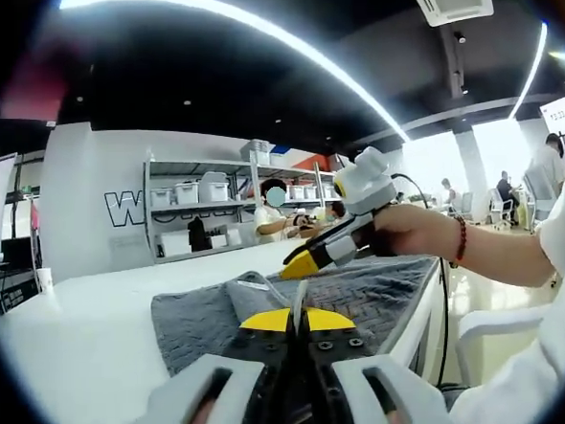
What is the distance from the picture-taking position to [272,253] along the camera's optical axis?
0.901 m

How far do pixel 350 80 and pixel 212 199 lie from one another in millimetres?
2320

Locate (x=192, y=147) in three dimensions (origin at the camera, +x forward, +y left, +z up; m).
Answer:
(2.901, 1.434, 1.026)

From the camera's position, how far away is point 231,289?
29.6cm

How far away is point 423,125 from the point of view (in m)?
4.003

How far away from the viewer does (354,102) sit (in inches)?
126.74

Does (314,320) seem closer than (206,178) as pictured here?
Yes

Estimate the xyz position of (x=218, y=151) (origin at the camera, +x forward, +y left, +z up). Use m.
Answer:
(3.222, 1.086, 1.024)

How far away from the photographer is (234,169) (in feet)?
9.790

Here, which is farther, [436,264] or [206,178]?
[206,178]

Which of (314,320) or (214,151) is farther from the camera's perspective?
(214,151)

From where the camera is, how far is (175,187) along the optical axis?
6.917ft

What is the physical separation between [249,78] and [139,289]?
274.4cm

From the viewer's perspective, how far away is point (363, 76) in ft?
8.351

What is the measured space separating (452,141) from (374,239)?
6183 mm

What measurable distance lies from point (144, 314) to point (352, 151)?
580.4 centimetres

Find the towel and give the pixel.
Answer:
(367, 286)

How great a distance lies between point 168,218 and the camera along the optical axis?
8.229 feet

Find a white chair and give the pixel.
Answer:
[491, 325]
